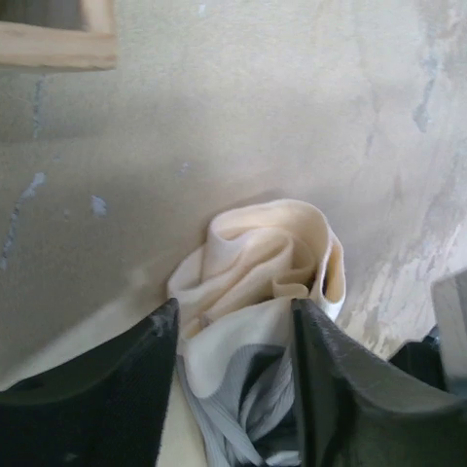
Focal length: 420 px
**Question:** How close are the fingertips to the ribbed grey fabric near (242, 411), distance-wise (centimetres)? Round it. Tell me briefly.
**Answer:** Around 7 centimeters, I'd say.

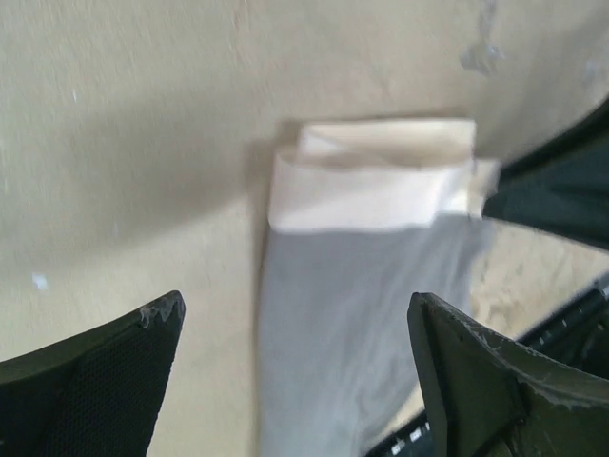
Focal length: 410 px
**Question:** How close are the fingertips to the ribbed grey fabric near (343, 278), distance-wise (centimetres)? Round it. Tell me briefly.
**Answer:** Around 11 centimeters, I'd say.

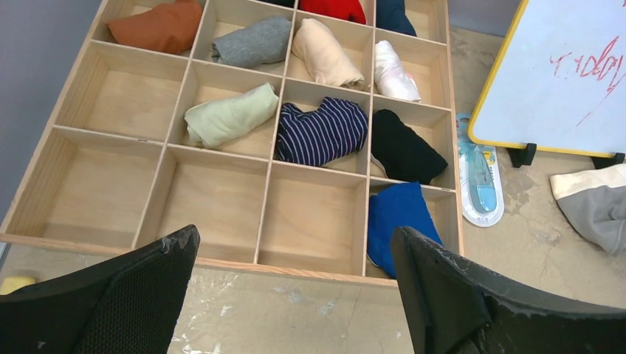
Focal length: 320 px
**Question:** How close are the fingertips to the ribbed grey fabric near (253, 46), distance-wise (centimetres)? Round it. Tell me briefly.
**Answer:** Around 31 centimeters, I'd say.

